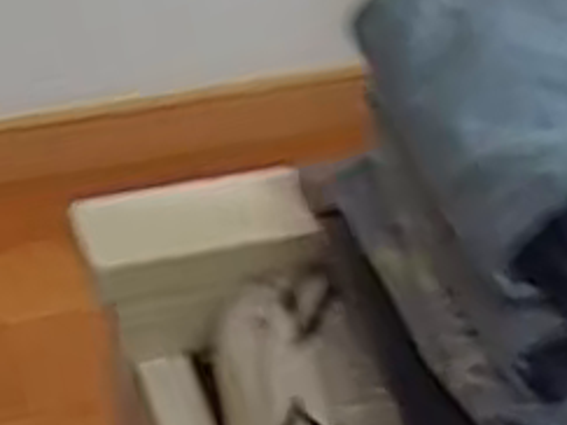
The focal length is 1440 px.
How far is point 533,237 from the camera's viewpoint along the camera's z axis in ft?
1.762

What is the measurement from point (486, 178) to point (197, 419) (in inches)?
9.58

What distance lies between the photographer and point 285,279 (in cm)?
73.5

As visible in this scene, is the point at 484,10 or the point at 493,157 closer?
the point at 493,157

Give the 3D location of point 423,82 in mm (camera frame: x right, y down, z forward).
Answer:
(59, -55, 607)

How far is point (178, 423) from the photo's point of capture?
0.732 metres

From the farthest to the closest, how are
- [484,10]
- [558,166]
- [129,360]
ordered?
[129,360]
[484,10]
[558,166]

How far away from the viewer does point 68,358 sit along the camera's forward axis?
1.342 m

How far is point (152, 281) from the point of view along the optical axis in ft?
2.372

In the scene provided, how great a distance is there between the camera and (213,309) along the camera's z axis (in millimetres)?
735

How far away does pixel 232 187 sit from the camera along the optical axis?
0.766 metres

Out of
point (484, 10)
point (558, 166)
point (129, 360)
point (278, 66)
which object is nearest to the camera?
point (558, 166)

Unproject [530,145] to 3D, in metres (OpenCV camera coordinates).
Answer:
(0.098, -0.026, 0.572)

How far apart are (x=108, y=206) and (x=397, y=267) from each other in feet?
0.537

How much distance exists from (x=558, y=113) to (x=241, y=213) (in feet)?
0.687

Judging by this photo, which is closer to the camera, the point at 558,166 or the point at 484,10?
the point at 558,166

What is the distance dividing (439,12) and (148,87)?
2.929ft

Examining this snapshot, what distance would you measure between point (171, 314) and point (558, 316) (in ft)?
0.791

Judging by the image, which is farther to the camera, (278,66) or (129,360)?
(278,66)

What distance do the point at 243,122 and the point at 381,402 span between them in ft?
3.105

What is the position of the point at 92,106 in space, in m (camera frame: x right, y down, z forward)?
(-0.200, -0.111, 1.494)

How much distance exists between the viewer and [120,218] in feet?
2.427

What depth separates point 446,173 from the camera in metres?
0.578
